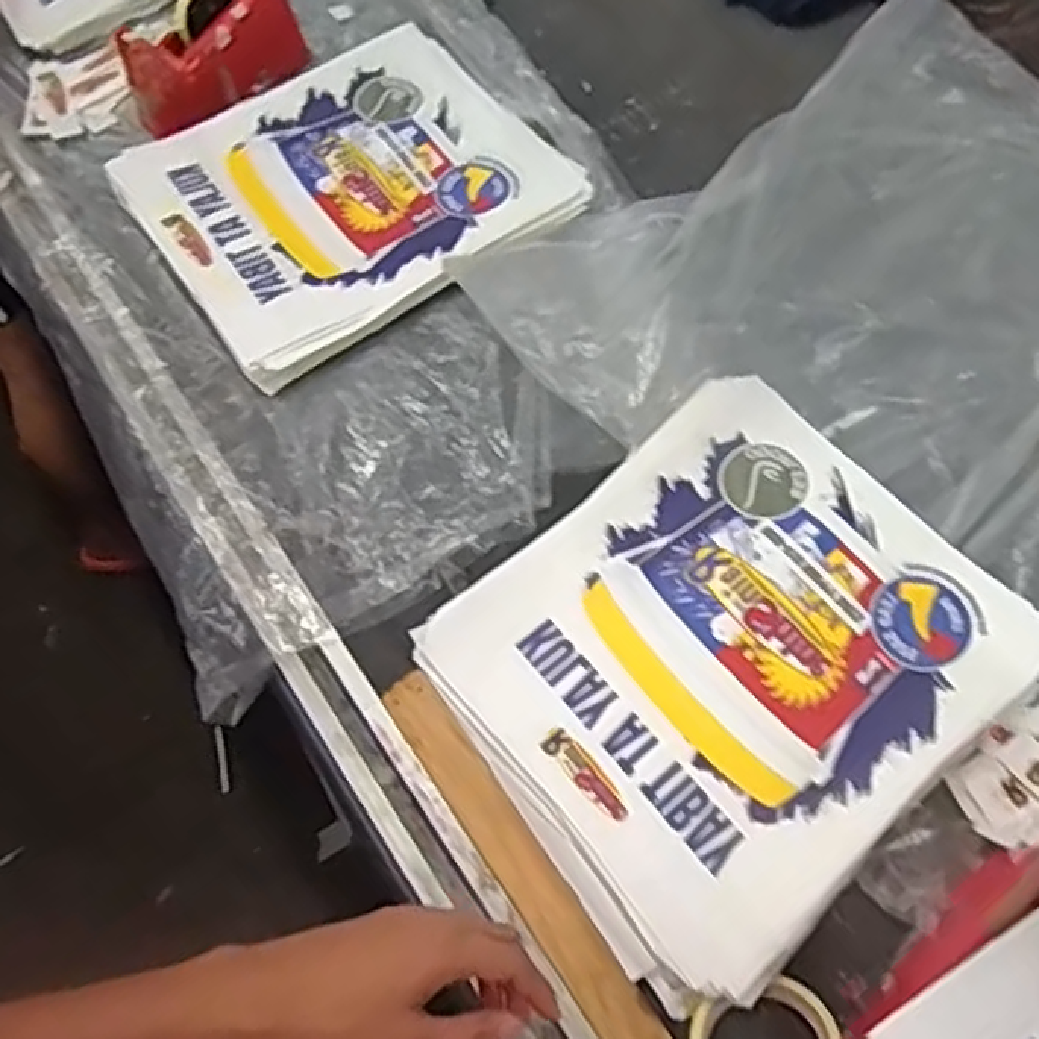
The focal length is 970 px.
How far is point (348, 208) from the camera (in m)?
0.99
